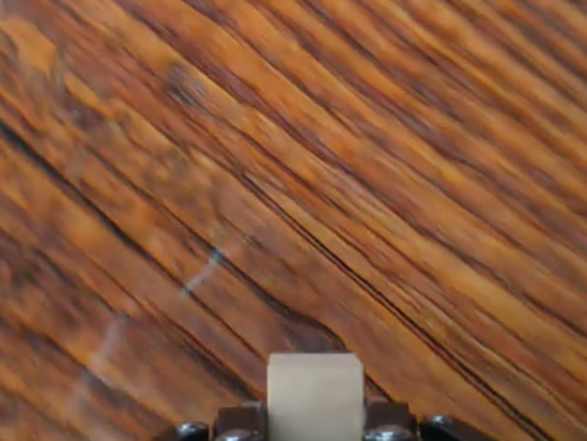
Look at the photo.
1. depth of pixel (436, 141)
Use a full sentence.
The camera sees pixel (436, 141) at a depth of 48.1 centimeters.
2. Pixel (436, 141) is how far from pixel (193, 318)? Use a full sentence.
Between pixel (193, 318) and pixel (436, 141), the distance is 17.9 centimeters.
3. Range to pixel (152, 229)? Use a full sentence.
The z-distance from the camera to pixel (152, 229) is 48.0 centimeters.
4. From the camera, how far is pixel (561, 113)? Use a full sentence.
The depth of pixel (561, 113) is 48.2 centimeters.
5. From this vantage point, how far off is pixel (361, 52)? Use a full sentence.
In this image, the depth of pixel (361, 52) is roughly 47.9 centimeters.
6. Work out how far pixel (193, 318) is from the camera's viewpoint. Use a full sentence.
In camera coordinates, pixel (193, 318) has a depth of 48.2 centimeters.
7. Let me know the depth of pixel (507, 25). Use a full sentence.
Pixel (507, 25) is at a depth of 48.0 centimeters.
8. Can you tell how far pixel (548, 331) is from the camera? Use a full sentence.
The z-distance from the camera to pixel (548, 331) is 48.4 centimeters.
